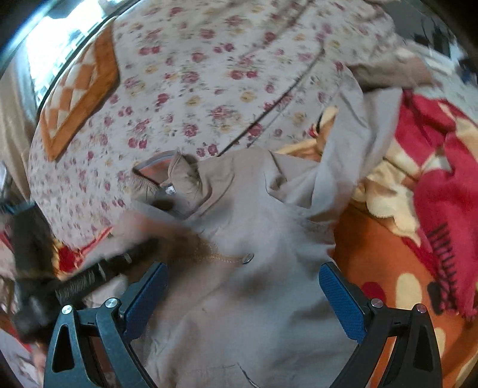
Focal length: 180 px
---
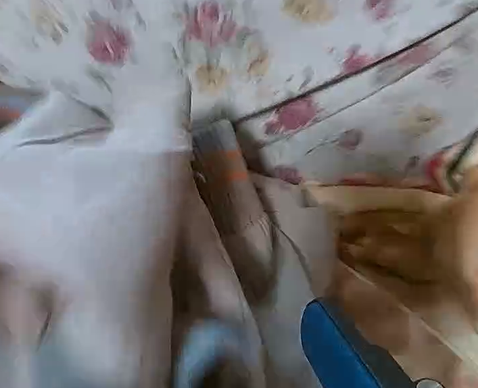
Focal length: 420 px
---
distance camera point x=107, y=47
233 mm
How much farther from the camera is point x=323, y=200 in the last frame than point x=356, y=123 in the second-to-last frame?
78 mm
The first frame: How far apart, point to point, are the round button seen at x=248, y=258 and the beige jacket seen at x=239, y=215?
69 mm
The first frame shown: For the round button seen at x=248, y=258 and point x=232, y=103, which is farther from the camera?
point x=232, y=103
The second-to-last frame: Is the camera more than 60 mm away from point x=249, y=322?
yes
